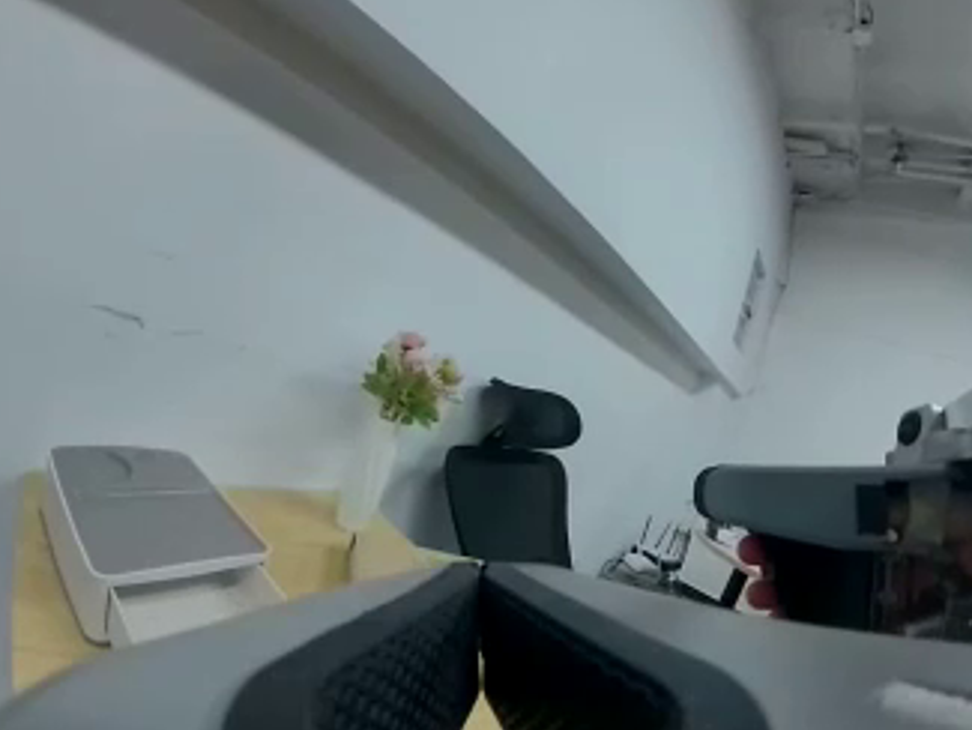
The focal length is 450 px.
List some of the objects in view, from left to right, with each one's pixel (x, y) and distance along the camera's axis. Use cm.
- white printer: [145, 546], 37.8 cm
- white flower vase: [360, 495], 76.7 cm
- pink flower bouquet: [411, 387], 76.1 cm
- black office chair: [506, 495], 110.6 cm

